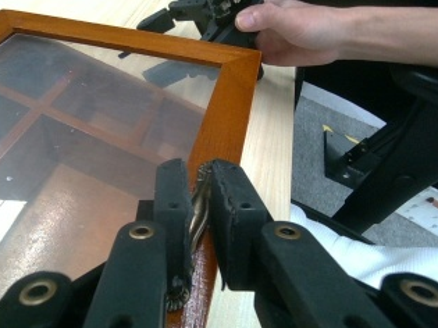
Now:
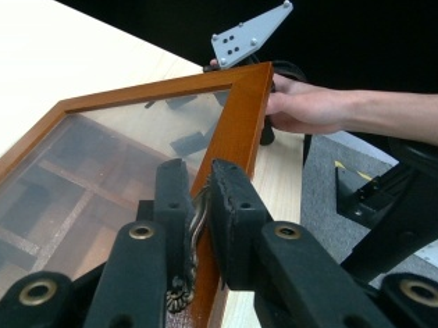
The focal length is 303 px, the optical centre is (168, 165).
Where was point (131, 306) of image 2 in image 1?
on the gripper
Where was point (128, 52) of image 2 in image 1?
out of view
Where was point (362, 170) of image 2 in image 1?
[350, 134]
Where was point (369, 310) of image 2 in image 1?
on the gripper
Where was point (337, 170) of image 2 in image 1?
[325, 134]
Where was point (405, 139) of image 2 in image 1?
[410, 64]
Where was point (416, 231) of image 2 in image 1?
[414, 174]
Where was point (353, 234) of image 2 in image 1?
[341, 196]
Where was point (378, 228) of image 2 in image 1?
[374, 174]
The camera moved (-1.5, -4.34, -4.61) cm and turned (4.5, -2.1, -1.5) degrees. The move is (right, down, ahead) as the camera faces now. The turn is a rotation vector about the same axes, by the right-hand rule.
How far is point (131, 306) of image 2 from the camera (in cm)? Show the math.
In image 1: it moves with the camera, so can't triangulate
Depth ≈ 5.2 cm
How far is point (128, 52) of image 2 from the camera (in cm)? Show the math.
In image 1: out of view, so can't triangulate
Depth ≈ 48.1 cm
